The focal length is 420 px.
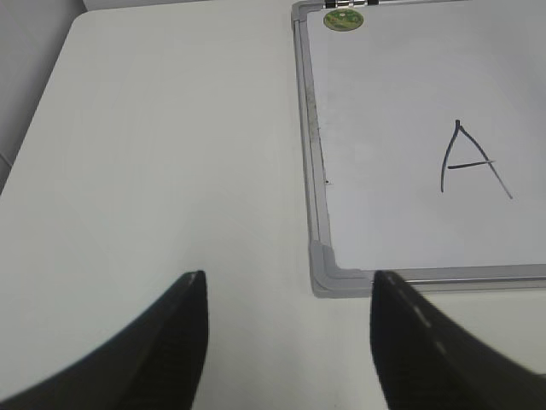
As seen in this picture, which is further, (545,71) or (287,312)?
(545,71)

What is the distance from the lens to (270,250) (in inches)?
14.68

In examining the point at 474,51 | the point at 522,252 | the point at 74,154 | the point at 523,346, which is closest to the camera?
the point at 523,346

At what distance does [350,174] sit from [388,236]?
0.076m

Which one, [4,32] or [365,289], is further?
[4,32]

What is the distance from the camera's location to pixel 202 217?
398mm

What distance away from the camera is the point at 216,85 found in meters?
0.515

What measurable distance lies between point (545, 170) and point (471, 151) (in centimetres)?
6.7

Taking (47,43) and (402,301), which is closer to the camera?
(402,301)

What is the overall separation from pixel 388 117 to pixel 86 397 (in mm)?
439

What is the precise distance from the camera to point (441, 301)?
13.26 inches

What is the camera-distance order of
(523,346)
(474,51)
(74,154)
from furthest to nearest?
(474,51) → (74,154) → (523,346)

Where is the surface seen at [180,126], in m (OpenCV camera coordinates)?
(-0.105, -0.072, 0.475)

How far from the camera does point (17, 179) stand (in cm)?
44.0

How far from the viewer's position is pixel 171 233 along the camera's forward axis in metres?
0.389

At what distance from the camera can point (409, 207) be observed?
1.270 feet

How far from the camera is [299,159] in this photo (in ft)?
1.428

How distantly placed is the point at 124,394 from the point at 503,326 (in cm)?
33.3

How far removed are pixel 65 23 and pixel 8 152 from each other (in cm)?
23.9

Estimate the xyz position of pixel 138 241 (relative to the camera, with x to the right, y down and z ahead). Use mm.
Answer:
(-124, 46, 386)

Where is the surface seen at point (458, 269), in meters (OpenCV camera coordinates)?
(0.152, 0.065, 0.348)

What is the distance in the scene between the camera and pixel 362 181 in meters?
0.409

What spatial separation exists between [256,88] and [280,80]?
0.032 metres
